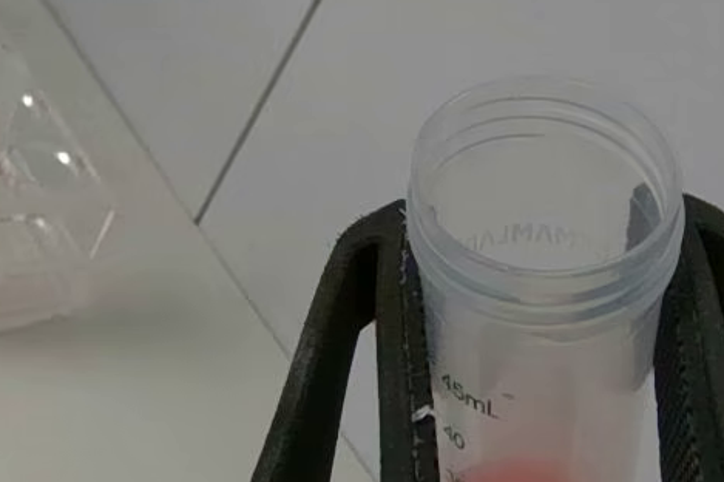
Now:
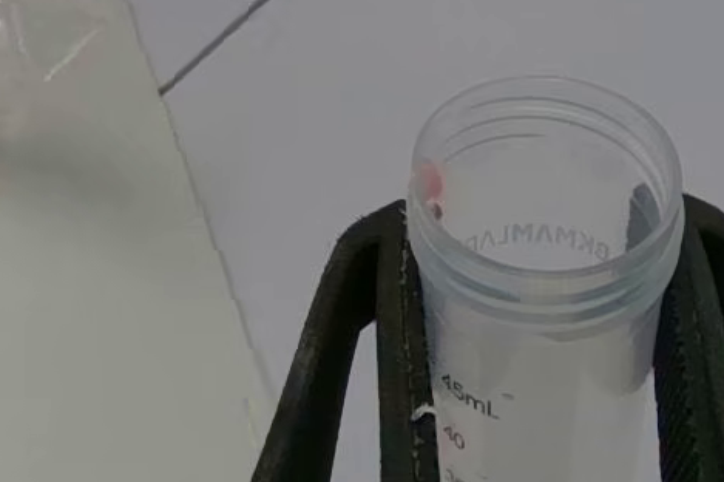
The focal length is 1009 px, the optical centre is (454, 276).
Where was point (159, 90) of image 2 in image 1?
[194, 220]
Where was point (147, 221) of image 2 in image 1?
[211, 337]
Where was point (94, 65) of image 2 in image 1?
[135, 221]
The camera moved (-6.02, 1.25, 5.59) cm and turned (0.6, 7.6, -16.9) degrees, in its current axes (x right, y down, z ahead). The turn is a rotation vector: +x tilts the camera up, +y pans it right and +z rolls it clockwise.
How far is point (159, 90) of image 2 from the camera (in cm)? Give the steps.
Same point in image 1: (194, 220)
Lens distortion: small
With the camera's turn undone = (194, 220) rotated by (-0.6, -7.6, 16.9) degrees = (75, 132)
Shift in x = 75 - 159 = -84 px
Pixels from centre = 75 - 454 = -379 px
Depth = (focal length * move right - pixels from centre * move ahead) / shift = (1009 * (-6.02) - (-379) * 5.59) / (-84) = (-6074.18 - (-2118.61)) / (-84) = -3955.57 / (-84) = 47.1 cm
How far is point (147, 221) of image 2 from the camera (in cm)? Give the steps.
Same point in image 1: (211, 337)
Lens distortion: small
With the camera's turn undone = (211, 337) rotated by (-0.6, -7.6, 16.9) degrees = (56, 254)
Shift in x = 56 - 147 = -91 px
Pixels from centre = 56 - 454 = -398 px
Depth = (focal length * move right - pixels from centre * move ahead) / shift = (1009 * (-6.02) - (-398) * 5.59) / (-91) = (-6074.18 - (-2224.82)) / (-91) = -3849.36 / (-91) = 42.3 cm
